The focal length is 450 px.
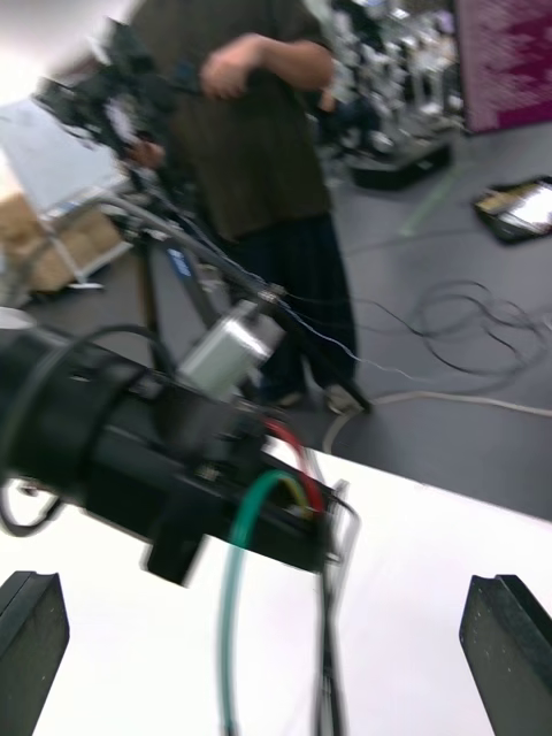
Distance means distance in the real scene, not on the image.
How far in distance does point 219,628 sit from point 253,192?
1.06m

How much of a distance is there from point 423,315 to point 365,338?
312 millimetres

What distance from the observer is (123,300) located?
12.917ft

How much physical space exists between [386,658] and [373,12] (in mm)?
4245

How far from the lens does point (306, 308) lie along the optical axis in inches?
57.41

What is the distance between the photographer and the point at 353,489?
0.57 metres

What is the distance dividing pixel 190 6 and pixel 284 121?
33.1 cm

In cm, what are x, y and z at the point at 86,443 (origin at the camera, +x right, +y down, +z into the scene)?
(-8.8, 3.6, 21.7)

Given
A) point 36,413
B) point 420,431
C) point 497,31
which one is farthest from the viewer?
point 420,431

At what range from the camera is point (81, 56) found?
4.40 m

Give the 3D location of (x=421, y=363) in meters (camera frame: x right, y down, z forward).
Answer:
(0.658, -0.023, 1.958)

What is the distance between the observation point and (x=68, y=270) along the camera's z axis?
4.52 m

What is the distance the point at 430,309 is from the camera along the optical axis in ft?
7.41

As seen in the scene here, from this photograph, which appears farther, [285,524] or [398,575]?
[398,575]

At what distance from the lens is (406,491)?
0.54 metres

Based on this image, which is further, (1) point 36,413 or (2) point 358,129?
(2) point 358,129

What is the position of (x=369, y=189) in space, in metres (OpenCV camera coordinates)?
(0.927, -1.670, 4.172)

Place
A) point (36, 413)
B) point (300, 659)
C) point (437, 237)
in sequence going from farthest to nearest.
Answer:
point (437, 237) > point (300, 659) > point (36, 413)

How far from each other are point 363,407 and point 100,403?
5.400ft

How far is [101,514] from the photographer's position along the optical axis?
8.92 inches

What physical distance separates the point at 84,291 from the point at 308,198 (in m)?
3.91

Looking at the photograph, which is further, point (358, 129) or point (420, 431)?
point (358, 129)

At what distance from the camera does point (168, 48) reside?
3.566ft
